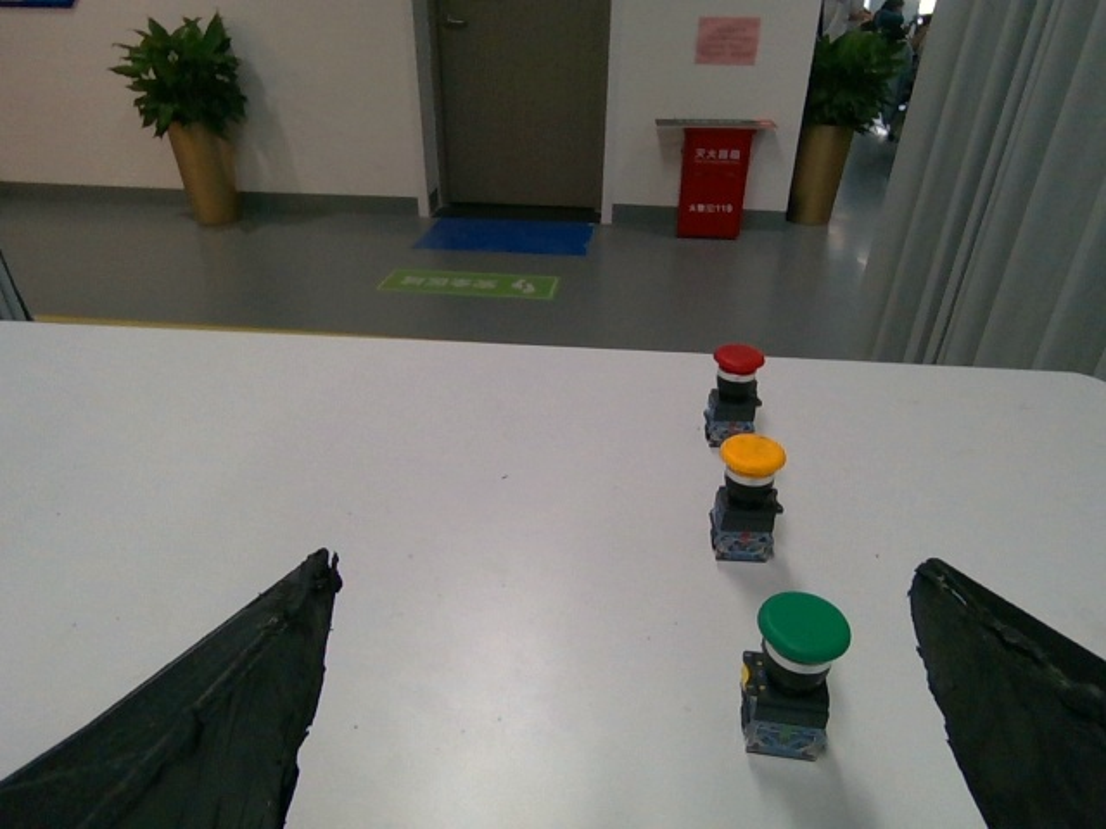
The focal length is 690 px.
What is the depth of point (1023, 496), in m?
0.49
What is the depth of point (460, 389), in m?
0.62
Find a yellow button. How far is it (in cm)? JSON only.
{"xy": [754, 456], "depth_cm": 39.6}
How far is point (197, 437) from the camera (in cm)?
55.5
